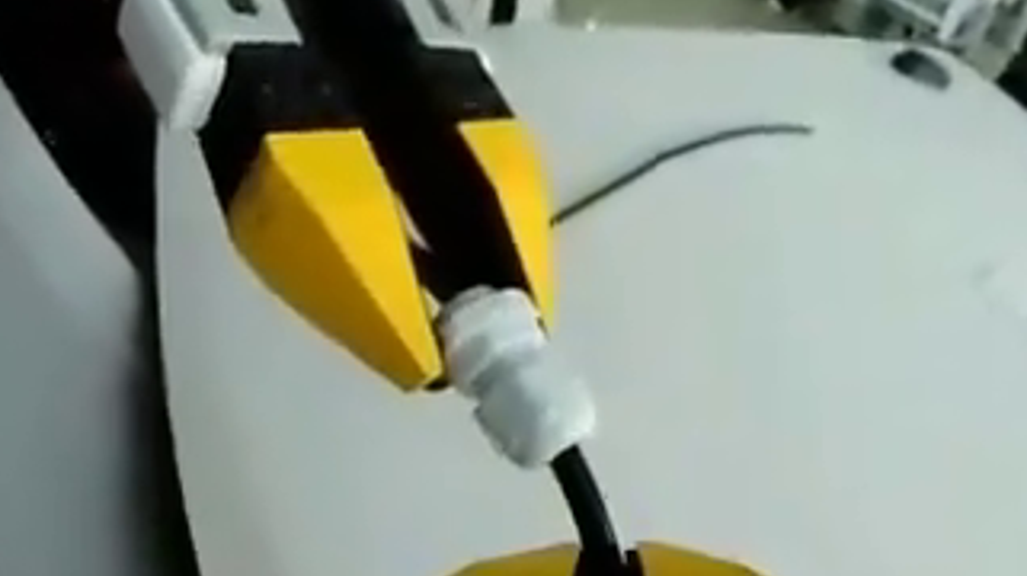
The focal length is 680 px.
Looking at this picture, how long is the gland, in centimetres? Just the number. 3.2
How broad is the gland, in centimetres? Just the number. 1.8
depth of the gland
Report lengths in centimetres. Just the number. 11.2
